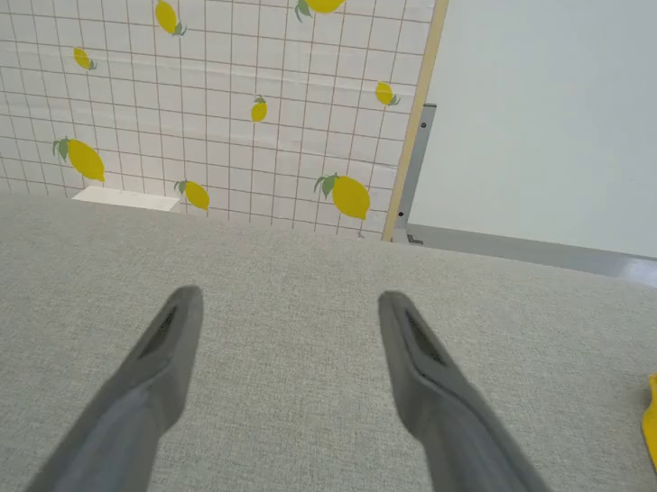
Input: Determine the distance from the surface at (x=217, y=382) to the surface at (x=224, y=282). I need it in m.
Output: 0.103 metres.
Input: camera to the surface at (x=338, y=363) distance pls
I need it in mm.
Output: 281 millimetres.
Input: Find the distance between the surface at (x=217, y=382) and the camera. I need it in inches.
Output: 9.9 inches.
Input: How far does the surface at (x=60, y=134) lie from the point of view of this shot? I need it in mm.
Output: 915 millimetres.
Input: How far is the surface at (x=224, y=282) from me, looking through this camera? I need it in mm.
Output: 339 millimetres.
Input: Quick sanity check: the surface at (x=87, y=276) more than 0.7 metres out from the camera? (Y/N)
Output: N.
